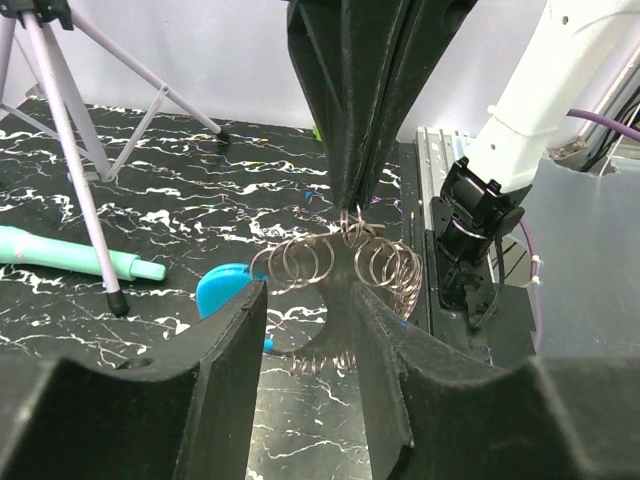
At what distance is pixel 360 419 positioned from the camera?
1.288 ft

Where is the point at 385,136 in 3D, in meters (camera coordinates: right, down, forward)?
(0.026, -0.038, 0.141)

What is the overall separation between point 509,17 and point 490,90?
11.5 centimetres

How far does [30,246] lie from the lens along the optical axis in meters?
0.464

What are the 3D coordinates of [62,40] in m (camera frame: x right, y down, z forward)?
(-0.441, -0.358, 0.682)

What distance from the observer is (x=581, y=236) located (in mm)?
584

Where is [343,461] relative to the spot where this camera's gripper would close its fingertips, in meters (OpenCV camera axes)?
(0.031, 0.188, 0.217)

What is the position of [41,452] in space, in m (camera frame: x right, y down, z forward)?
(-0.022, 0.017, 0.031)

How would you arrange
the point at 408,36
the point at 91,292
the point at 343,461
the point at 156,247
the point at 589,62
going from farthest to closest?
1. the point at 156,247
2. the point at 91,292
3. the point at 343,461
4. the point at 589,62
5. the point at 408,36

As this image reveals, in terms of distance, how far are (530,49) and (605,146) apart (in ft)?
1.472

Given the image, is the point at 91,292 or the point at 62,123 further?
the point at 91,292

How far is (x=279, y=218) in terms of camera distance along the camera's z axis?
566 mm

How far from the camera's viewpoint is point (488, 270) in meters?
0.518

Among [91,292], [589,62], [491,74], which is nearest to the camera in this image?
[589,62]

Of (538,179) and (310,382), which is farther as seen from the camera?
(538,179)

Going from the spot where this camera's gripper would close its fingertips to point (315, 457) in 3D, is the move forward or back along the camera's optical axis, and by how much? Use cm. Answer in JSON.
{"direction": "forward", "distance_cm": 21.8}

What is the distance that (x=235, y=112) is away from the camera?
2.413ft

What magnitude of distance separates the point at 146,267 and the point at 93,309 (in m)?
0.076

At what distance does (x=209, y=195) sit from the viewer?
589mm

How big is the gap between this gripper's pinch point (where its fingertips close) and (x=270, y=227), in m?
0.411

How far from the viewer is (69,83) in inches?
17.34

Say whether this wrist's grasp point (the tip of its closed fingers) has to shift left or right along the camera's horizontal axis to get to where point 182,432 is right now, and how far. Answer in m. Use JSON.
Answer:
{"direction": "left", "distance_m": 0.018}

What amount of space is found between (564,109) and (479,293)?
233 mm

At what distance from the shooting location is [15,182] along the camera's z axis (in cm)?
58.2

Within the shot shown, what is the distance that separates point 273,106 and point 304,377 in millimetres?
499

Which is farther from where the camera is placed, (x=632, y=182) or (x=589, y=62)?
(x=632, y=182)

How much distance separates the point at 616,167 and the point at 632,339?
14.83 inches
